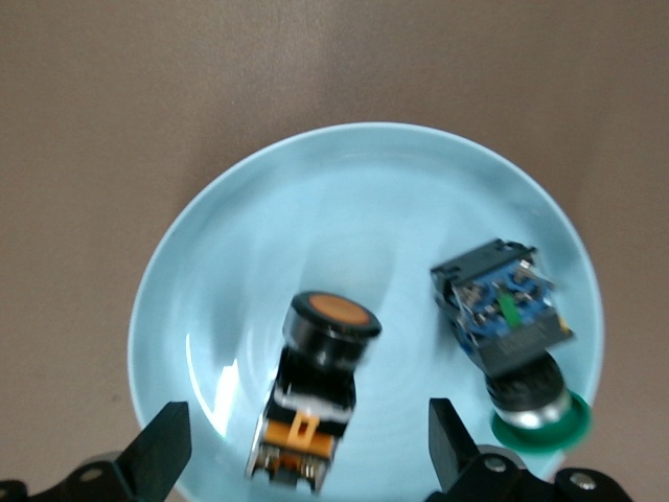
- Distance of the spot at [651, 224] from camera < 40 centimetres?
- Yes
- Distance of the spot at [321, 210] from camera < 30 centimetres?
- Yes
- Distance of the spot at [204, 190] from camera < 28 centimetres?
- Yes
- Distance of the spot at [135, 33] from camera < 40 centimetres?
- Yes
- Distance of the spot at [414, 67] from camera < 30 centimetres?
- Yes
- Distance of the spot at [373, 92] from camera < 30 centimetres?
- Yes
